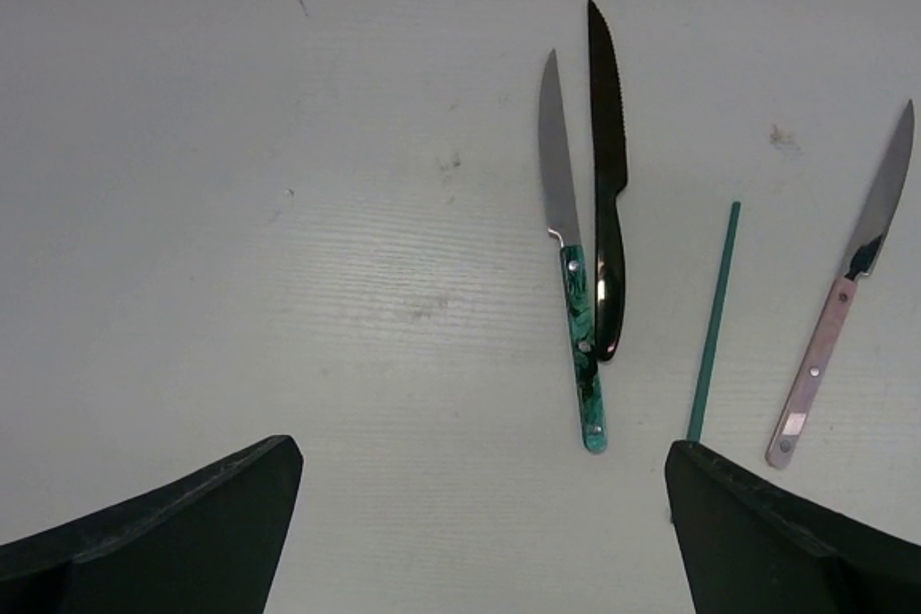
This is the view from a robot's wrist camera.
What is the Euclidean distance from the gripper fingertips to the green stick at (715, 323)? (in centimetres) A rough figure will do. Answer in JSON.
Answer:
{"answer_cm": 24}
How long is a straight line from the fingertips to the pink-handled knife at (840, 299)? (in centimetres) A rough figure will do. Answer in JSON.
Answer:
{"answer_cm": 29}
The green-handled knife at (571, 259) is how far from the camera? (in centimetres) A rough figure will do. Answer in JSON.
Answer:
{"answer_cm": 35}
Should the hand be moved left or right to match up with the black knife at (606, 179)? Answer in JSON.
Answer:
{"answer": "right"}
